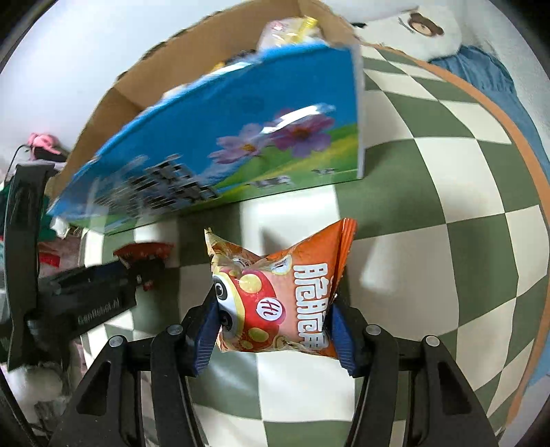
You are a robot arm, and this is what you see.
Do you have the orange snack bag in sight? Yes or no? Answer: Yes
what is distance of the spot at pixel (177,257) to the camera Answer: Roughly 19.3 cm.
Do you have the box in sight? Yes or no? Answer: Yes
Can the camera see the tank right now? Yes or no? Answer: No
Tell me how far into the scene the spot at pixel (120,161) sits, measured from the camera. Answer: Roughly 9.3 cm from the viewpoint.
